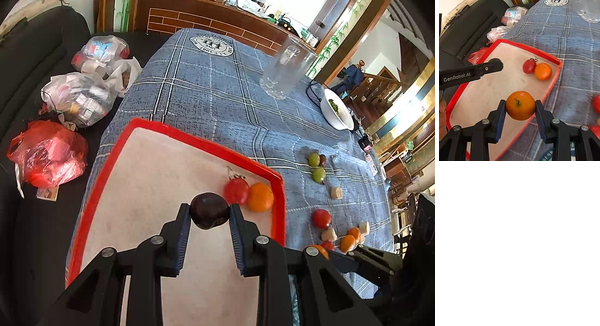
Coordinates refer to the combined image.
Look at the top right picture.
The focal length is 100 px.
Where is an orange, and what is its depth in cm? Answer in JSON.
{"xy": [520, 105], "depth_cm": 10.2}
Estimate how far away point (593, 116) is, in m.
0.136
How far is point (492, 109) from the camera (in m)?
0.216
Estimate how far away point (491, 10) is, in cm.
87.2
